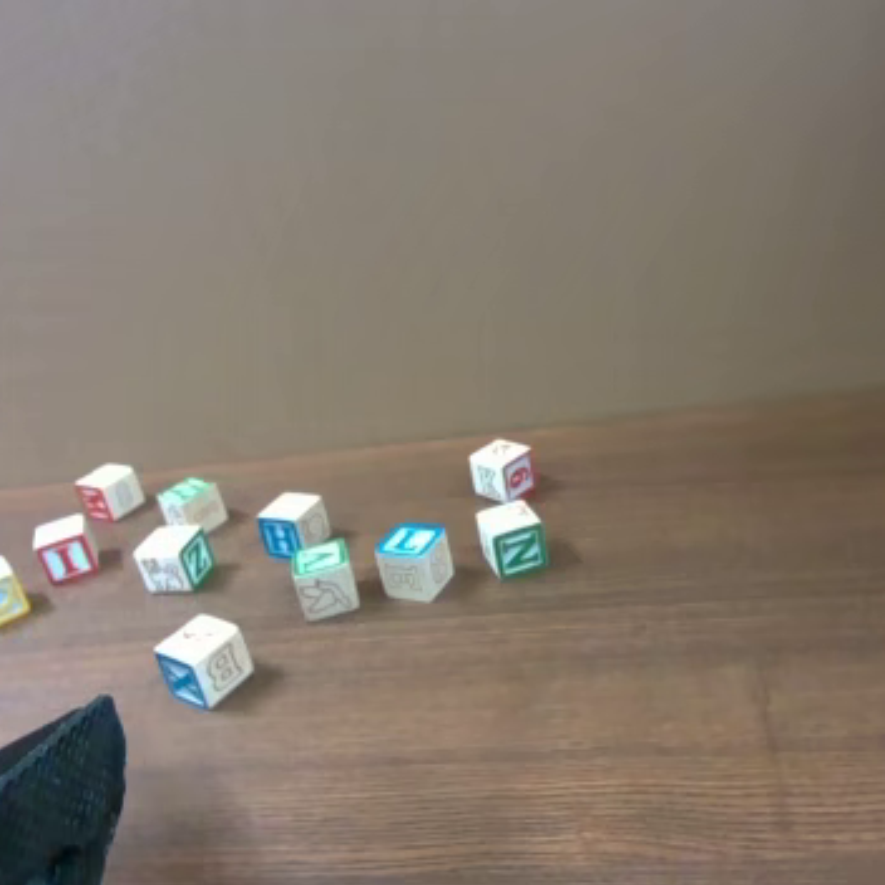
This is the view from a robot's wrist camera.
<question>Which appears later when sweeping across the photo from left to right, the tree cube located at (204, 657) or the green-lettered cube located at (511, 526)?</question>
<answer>The green-lettered cube</answer>
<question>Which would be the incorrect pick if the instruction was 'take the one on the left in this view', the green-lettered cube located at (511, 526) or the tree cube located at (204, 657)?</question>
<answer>The green-lettered cube</answer>
